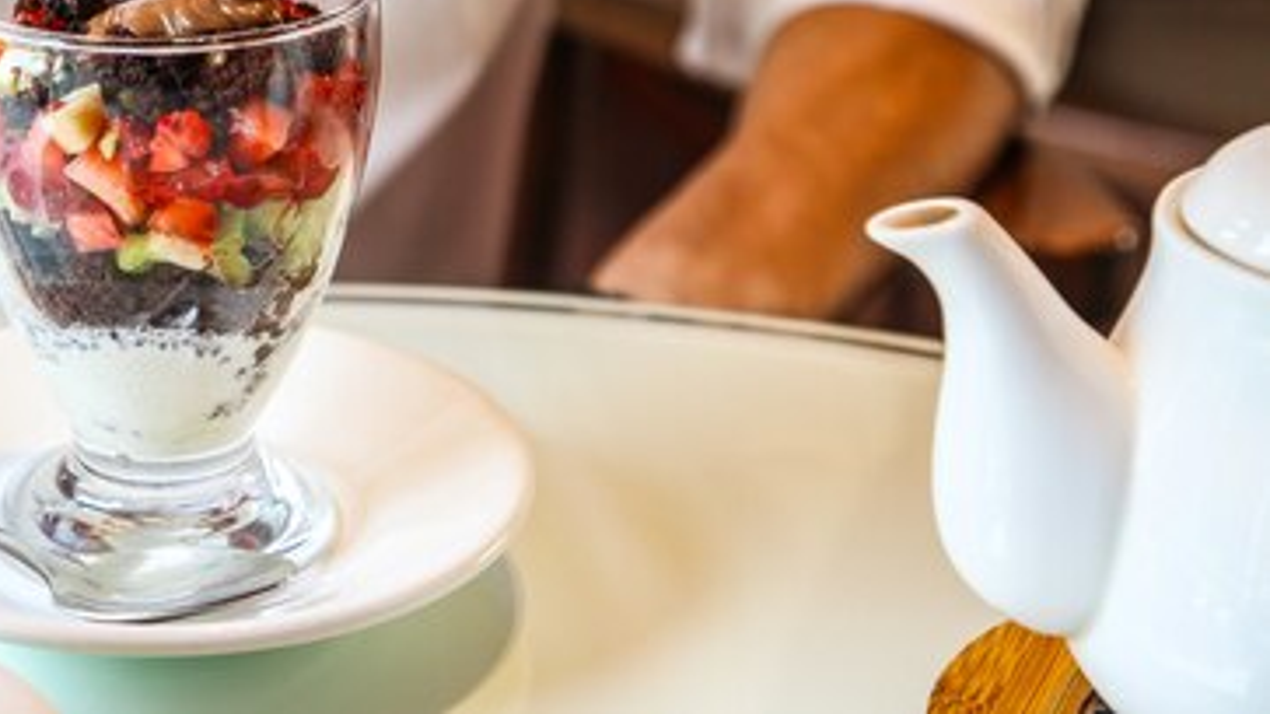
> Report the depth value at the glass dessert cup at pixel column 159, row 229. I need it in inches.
about 29.9 in
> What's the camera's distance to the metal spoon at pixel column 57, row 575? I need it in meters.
about 0.764 m
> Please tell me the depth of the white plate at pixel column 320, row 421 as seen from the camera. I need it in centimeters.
about 84.0 cm
